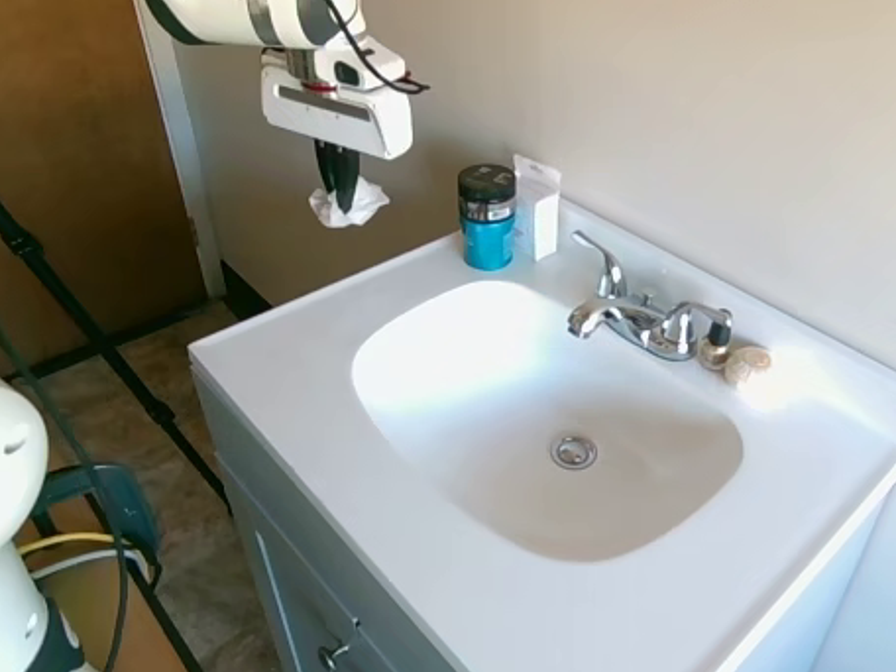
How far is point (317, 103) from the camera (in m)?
0.863
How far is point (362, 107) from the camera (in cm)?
82.7
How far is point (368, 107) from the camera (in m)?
0.808
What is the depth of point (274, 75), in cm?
87.8
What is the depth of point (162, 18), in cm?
70.4
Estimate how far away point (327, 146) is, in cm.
89.2
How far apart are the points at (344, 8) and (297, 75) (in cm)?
11.5
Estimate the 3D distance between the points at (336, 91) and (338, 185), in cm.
13.0
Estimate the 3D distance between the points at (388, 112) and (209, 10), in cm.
19.5
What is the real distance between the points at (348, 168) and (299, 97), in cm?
9.5
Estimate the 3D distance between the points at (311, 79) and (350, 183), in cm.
14.3
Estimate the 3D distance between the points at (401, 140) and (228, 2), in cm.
22.0
